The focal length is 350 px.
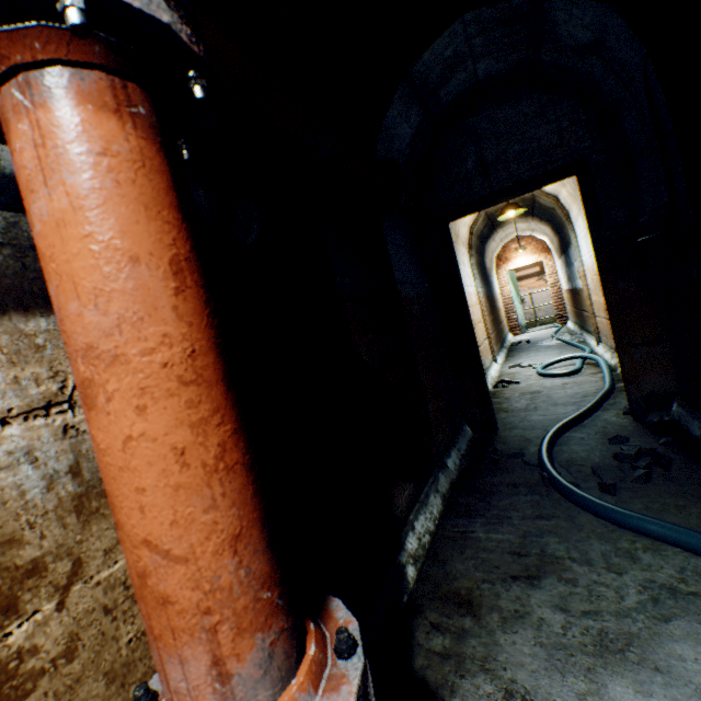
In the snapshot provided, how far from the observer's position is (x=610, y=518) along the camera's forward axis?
5.80ft

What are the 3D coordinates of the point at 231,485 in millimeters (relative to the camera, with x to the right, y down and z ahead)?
(-169, 192, 499)

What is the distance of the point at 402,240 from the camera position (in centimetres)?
307

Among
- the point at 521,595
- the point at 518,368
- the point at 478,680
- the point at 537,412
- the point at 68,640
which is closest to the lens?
the point at 68,640

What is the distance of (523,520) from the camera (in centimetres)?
201

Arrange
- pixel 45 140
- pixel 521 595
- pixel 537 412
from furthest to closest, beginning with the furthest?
pixel 537 412
pixel 521 595
pixel 45 140

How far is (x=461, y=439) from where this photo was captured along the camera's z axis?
10.6 ft

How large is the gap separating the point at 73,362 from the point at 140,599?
1.12ft

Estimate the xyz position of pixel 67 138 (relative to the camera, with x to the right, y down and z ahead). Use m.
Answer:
(-0.36, -0.27, 0.44)

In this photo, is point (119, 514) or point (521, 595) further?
point (521, 595)

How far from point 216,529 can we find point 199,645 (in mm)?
148

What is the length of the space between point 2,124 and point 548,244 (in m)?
12.3

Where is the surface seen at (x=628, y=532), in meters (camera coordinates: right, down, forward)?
(1.36, 0.89, 1.72)

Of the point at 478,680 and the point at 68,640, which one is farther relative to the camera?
the point at 478,680

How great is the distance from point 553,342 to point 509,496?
6814 mm

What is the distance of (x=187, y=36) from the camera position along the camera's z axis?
489 millimetres

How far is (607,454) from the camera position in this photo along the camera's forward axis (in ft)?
8.25

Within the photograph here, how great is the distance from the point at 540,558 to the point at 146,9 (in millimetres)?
2241

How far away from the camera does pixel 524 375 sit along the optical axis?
18.4 feet

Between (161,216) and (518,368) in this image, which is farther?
(518,368)

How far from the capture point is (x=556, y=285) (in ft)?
35.2

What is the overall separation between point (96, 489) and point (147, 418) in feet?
1.45

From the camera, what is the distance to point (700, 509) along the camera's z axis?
175 cm
